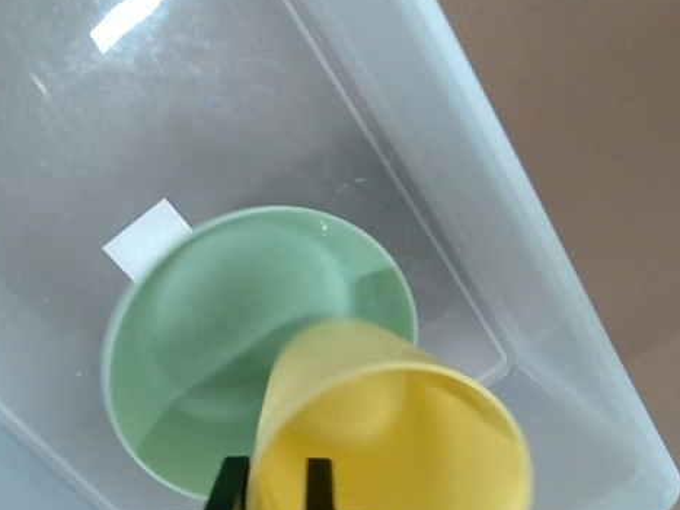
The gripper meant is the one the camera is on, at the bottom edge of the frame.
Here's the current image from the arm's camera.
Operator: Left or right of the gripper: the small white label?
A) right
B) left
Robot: B) left
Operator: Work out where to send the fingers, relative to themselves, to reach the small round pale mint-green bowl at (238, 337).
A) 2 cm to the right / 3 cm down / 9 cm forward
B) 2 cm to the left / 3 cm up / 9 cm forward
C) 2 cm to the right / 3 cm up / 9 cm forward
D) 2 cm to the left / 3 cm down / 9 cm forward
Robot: B) 2 cm to the left / 3 cm up / 9 cm forward
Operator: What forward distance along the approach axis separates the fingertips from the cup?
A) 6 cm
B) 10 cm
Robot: A) 6 cm
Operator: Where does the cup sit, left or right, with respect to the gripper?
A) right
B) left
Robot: A) right
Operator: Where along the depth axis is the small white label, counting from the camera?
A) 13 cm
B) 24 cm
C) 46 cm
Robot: B) 24 cm
